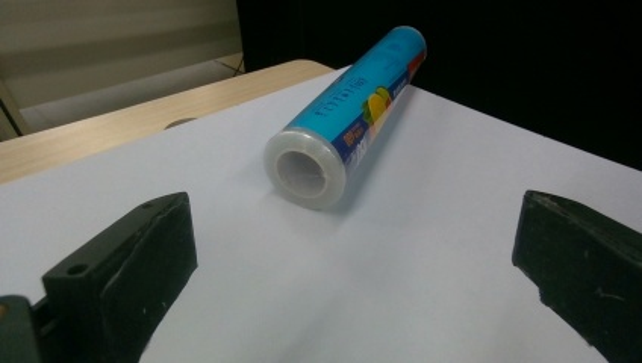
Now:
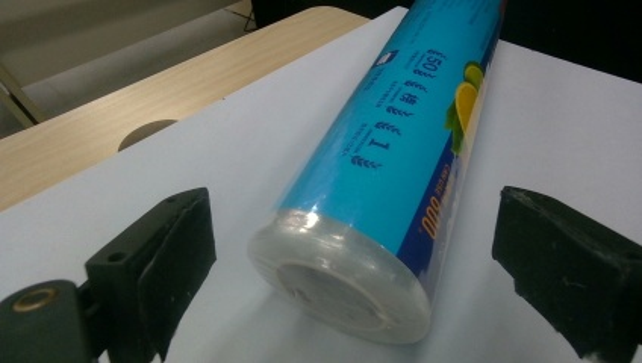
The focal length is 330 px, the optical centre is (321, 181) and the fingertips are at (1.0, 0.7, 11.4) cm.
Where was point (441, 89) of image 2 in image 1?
[361, 93]
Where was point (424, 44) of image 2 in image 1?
[357, 75]
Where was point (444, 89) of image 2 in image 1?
[363, 94]
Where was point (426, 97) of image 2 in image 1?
[352, 95]
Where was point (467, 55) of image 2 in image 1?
[379, 82]
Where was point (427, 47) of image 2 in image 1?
[358, 76]
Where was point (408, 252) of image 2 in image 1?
[337, 145]
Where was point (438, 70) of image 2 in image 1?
[361, 86]
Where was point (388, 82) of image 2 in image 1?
[336, 88]
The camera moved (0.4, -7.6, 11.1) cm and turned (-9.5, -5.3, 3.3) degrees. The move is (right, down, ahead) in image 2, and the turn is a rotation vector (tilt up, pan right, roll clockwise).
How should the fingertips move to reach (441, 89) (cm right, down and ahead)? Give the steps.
In image 1: (361, 93)
Lens distortion: small
With the camera's turn undone = (361, 93) rotated by (9.5, 5.3, -3.3) degrees = (389, 26)
Disparity in y = 26 - 89 = -63 px
Pixels from centre = 26 - 181 = -155 px
Depth = (focal length * move down - pixels from centre * move ahead) / disparity = (330 * (-7.6) - (-155) * 11.1) / (-63) = (-2508 - (-1720.5)) / (-63) = -787.5 / (-63) = 12.5 cm
Right of the camera = (x - centre x) * depth / focal length = (441 - 321) * 12.5 / 330 = 4.5 cm
Down from the camera = (y - centre y) * depth / focal length = (89 - 181) * 12.5 / 330 = -3.5 cm
Offset = (right, down, depth) - fingertips = (4.5, -3.5, 12.5) - (1.0, 0.7, 11.4) = (3.5, -4.2, 1.1) cm
If I closed now, would that point be between the fingertips? no
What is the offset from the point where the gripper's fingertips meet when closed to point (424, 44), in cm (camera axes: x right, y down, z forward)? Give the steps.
In image 1: (357, 75)
Lens distortion: small
With the camera's turn undone = (357, 75) rotated by (9.5, 5.3, -3.3) degrees = (384, 5)
Disparity in x = 384 - 424 = -40 px
Pixels from centre = 384 - 321 = 63 px
Depth = (focal length * move right - pixels from centre * move ahead) / disparity = (330 * 0.4 - 63 * 11.1) / (-40) = (132 - 699.3) / (-40) = -567.3 / (-40) = 14.2 cm
Right of the camera = (x - centre x) * depth / focal length = (424 - 321) * 14.2 / 330 = 4.4 cm
Down from the camera = (y - centre y) * depth / focal length = (44 - 181) * 14.2 / 330 = -5.9 cm
Offset = (right, down, depth) - fingertips = (4.4, -5.9, 14.2) - (1.0, 0.7, 11.4) = (3.4, -6.6, 2.8) cm
If I closed now, would that point be between the fingertips? no
